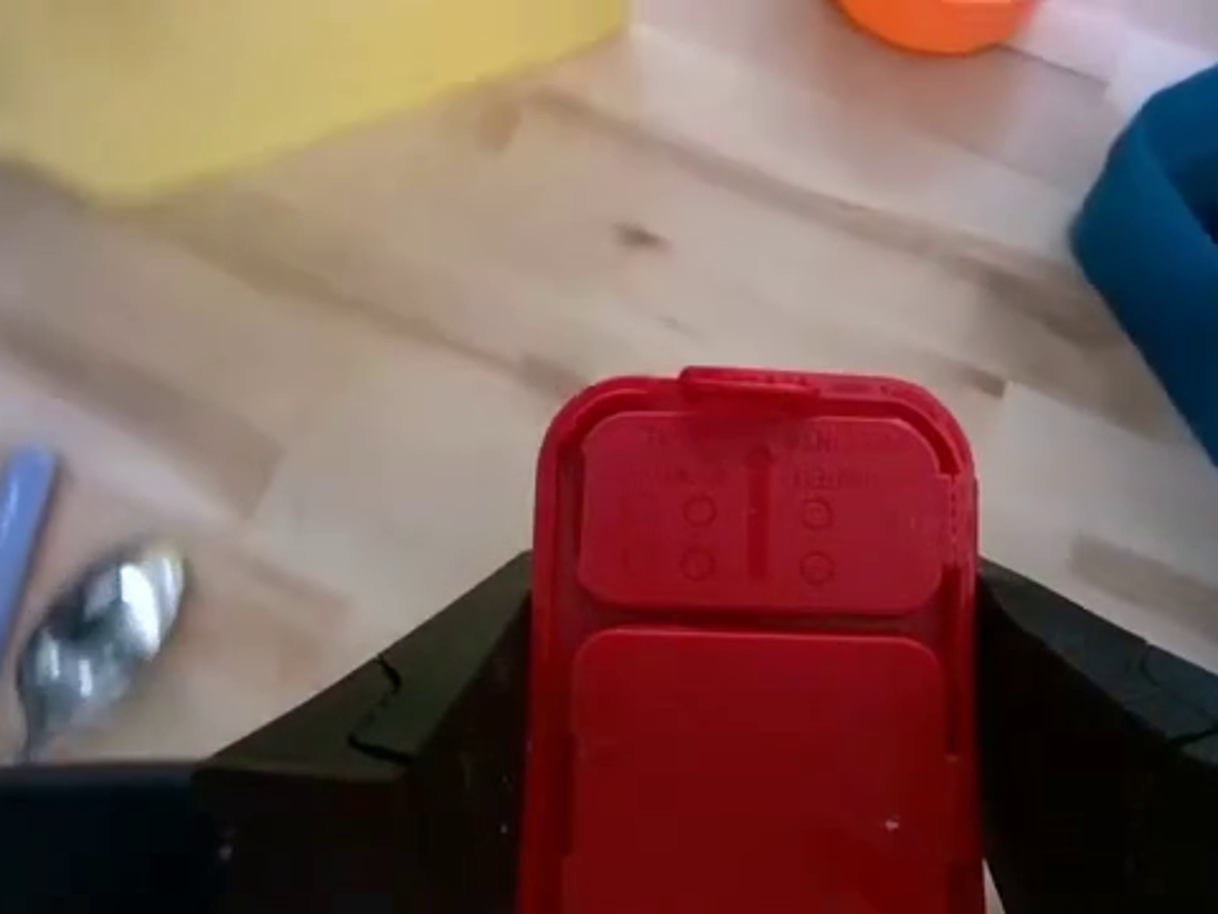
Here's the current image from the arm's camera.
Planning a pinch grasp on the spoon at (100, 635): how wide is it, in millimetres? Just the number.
39

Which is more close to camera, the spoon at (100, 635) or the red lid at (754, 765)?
red lid

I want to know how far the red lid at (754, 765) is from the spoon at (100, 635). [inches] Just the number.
11.3

